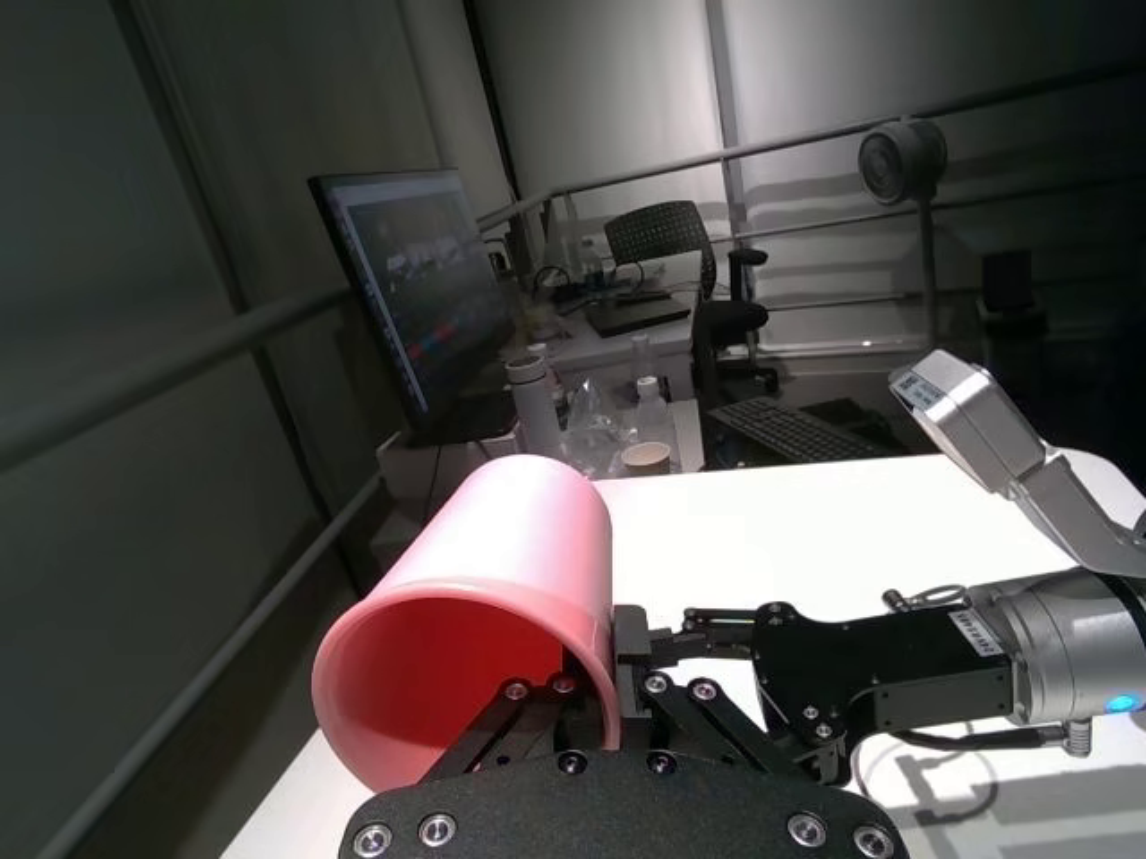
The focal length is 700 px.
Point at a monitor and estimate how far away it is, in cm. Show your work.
Location: (403, 228)
Endpoints: (381, 174), (469, 381)
Apparent span = sqrt((469 - 381)^2 + (381 - 174)^2) = 225 px
True span ≈ 36.4 cm
Distance from the camera = focal length * true span / apparent span = 700 * 36.4 / 225 = 113.2 cm
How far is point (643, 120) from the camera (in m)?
2.874
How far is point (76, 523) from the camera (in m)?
0.883
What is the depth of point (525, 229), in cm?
288.3
